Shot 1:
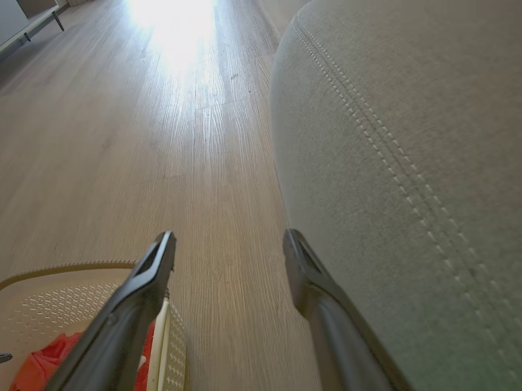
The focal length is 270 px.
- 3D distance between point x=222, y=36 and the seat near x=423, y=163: 52.5 inches.
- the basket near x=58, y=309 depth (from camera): 14.2 inches.
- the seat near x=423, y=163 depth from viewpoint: 5.5 inches.
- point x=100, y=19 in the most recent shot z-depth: 73.5 inches.
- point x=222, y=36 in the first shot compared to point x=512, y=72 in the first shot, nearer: Point x=512, y=72 in the first shot.
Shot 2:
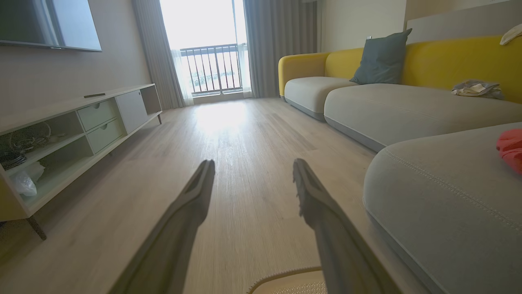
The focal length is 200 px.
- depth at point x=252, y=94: 141.8 inches.
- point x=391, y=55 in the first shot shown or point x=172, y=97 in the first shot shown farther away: Point x=172, y=97 in the first shot shown.
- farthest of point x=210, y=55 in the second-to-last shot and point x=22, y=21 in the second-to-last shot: Point x=22, y=21 in the second-to-last shot.
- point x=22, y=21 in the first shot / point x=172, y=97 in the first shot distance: 54.5 inches.
